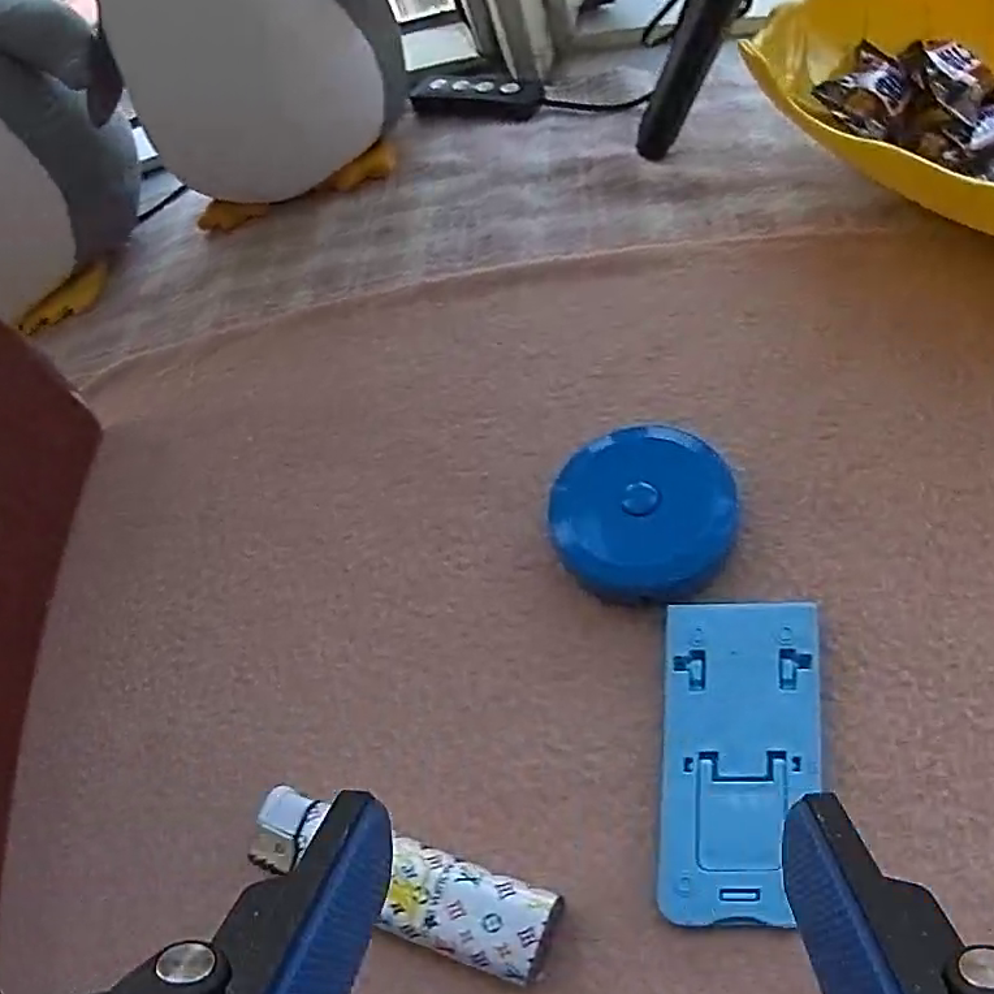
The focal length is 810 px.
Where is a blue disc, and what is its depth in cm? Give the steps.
Pixel: (642, 514)
Endpoints: (548, 513), (738, 513)
Size in the image = 738 − 548 = 190 px
Real size ≈ 4.9 cm
Depth = focal length × real size ÷ size in the image = 810 × 4.9 ÷ 190 = 20.9 cm
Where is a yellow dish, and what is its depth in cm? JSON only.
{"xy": [988, 9], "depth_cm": 26.2}
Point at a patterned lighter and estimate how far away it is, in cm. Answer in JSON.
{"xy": [453, 908], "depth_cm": 17.1}
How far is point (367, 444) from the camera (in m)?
0.249
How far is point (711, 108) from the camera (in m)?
0.305
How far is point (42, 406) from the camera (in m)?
0.249
